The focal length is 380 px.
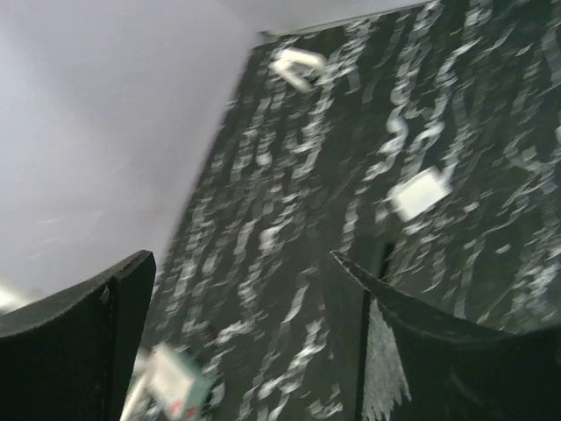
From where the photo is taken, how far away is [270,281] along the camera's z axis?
1.647 feet

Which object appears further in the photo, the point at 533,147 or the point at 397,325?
the point at 533,147

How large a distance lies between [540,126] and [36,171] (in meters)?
0.647

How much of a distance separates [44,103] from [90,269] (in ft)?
0.935

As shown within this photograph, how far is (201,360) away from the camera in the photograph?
1.766ft

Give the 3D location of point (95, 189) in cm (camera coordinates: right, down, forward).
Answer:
(-31.6, -3.5, 62.7)

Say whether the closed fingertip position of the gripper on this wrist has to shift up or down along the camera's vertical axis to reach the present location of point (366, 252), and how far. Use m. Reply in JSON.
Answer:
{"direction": "down", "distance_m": 0.025}

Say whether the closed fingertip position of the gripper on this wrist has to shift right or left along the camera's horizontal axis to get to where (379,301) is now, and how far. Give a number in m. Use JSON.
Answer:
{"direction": "right", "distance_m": 0.041}

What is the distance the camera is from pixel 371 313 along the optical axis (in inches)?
3.51

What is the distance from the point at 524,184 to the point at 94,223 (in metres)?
0.612

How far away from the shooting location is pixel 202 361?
0.535 m

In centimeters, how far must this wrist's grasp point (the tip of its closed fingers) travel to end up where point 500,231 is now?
28.3

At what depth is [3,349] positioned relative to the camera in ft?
0.187

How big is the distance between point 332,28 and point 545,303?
1.596ft

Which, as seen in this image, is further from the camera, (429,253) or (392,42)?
(392,42)

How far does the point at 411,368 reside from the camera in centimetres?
6.8

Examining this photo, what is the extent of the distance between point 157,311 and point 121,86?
39.4 centimetres

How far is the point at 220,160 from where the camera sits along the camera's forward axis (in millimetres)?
692

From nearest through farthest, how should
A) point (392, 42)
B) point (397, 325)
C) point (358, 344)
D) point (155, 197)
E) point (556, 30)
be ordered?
point (397, 325) → point (358, 344) → point (556, 30) → point (392, 42) → point (155, 197)

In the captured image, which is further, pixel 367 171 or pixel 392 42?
pixel 392 42

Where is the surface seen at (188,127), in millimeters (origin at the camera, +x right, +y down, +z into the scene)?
(-176, -158, 719)

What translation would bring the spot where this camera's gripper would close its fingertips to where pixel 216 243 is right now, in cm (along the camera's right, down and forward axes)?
(-8.6, 3.4, 46.2)

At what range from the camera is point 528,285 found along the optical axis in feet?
1.025

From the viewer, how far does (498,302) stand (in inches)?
12.68

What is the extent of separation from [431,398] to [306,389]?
1.260ft

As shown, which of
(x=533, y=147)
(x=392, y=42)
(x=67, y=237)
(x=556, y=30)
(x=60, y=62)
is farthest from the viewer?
(x=67, y=237)

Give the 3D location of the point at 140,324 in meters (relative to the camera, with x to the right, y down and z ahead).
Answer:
(-0.049, 0.040, 0.130)
